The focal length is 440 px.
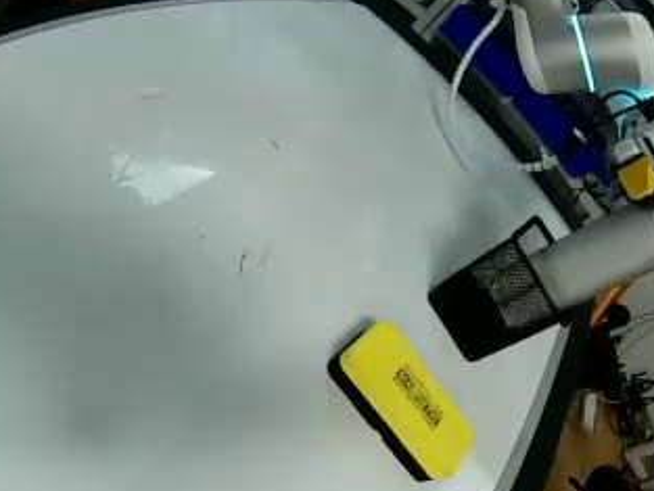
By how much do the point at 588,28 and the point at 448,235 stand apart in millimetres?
293

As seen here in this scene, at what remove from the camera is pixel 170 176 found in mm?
296

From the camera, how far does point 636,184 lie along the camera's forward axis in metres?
0.236

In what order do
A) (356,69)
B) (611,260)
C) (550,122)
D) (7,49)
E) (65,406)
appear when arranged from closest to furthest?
(65,406)
(611,260)
(7,49)
(356,69)
(550,122)

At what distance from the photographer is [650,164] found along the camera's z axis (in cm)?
23.5

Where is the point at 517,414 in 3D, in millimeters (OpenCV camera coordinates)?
(175, 146, 353)

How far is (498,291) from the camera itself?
317 millimetres

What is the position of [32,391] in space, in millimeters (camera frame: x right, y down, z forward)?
(-150, 65, 178)

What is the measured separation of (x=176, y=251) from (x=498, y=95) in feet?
6.032

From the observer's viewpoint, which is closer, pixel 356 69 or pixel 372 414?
pixel 372 414

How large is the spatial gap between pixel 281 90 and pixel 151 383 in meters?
0.309

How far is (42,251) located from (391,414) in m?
0.234

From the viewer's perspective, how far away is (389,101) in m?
0.525

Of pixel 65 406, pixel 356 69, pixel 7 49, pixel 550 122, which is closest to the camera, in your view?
pixel 65 406

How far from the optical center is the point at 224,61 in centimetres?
40.3

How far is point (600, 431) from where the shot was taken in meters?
1.848

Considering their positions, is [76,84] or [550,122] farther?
[550,122]

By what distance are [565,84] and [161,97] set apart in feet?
1.342

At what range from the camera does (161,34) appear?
1.257 feet

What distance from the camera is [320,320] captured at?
0.965 ft

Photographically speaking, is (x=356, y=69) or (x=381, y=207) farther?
(x=356, y=69)

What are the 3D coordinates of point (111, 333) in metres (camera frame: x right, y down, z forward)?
(-0.118, 0.043, 0.217)

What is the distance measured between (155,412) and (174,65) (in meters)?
0.304
